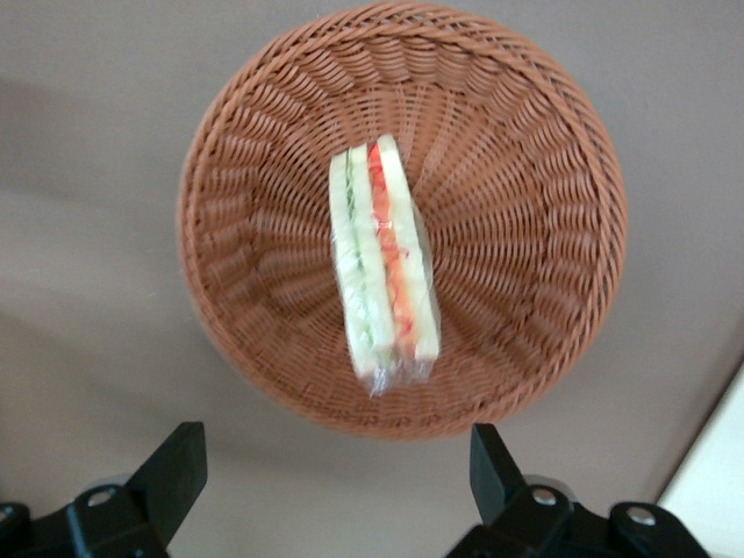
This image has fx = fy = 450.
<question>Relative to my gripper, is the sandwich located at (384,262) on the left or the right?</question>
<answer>Right.</answer>
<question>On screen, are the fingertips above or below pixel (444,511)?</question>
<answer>Above.</answer>
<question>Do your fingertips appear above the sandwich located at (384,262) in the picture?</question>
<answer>No.</answer>
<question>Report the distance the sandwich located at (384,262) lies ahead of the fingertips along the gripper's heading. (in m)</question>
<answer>0.103 metres.</answer>
